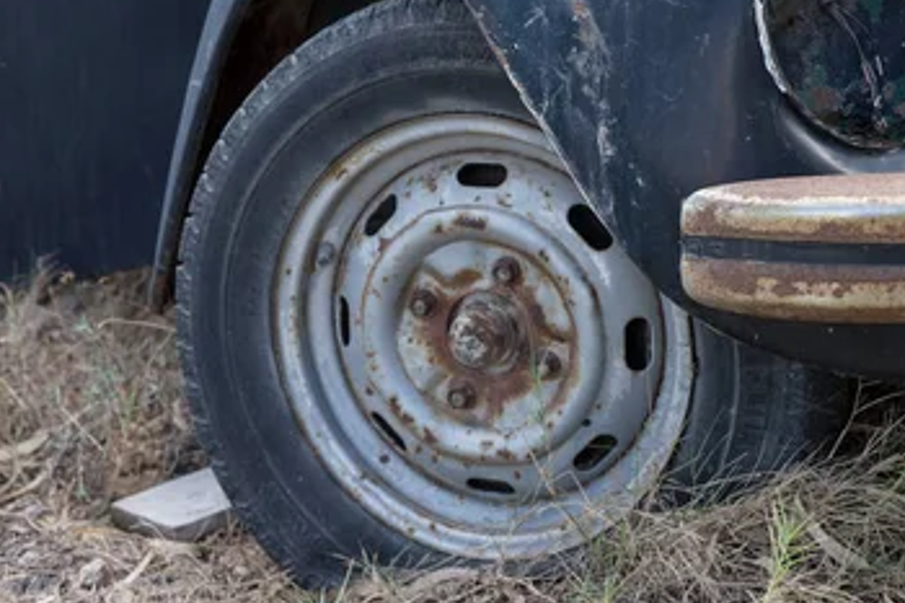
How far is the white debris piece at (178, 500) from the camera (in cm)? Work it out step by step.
Edges: (115, 525), (221, 486)
Actual size ≈ 18.0 cm
Size in the image = √((221 − 115)² + (525 − 486)²) = 113 px
Focal length ≈ 1780 px
Distance from the camera = focal length × actual size / size in the image = 1780 × 18.0 / 113 = 283.5 cm
